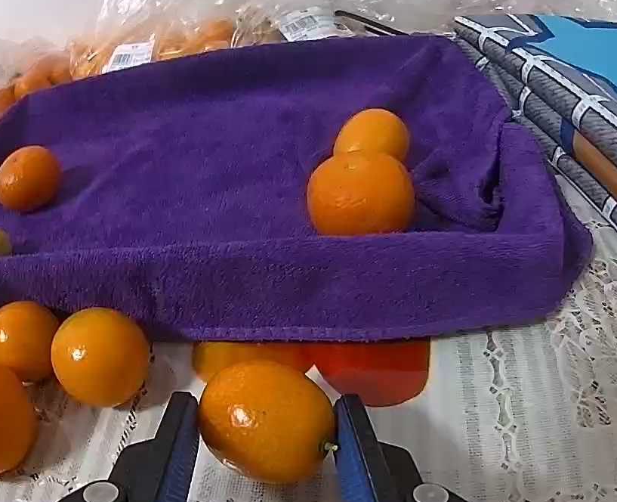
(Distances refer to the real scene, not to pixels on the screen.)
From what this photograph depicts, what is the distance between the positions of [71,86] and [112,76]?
0.04 metres

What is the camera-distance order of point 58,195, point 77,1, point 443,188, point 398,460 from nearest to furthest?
point 398,460 → point 443,188 → point 58,195 → point 77,1

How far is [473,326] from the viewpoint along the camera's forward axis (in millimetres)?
146

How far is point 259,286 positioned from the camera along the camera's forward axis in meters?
0.14

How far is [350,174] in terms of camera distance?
167mm

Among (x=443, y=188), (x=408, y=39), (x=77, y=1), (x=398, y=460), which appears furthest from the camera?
(x=77, y=1)

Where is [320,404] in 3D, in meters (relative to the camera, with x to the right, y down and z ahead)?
(0.003, 0.038, 0.110)

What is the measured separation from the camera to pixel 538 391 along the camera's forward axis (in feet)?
0.44

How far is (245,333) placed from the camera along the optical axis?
0.509ft

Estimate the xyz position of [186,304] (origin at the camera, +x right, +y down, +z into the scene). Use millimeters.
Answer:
(-41, 18, 151)

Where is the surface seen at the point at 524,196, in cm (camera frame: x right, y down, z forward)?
(8.0, -2.1, 15.9)

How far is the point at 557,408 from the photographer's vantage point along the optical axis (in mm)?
127

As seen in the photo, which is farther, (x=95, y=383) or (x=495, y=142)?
(x=495, y=142)

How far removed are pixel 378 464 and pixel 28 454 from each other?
12.5 cm

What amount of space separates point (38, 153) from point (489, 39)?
0.27 m

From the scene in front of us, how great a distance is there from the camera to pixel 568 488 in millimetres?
108

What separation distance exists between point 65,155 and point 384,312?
9.89 inches

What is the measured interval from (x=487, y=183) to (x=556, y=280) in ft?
0.18

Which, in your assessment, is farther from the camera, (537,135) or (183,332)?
(537,135)

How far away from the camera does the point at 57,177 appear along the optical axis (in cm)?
23.9

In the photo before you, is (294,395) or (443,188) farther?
(443,188)

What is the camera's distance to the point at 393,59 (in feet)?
0.91

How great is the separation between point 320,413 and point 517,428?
0.216ft
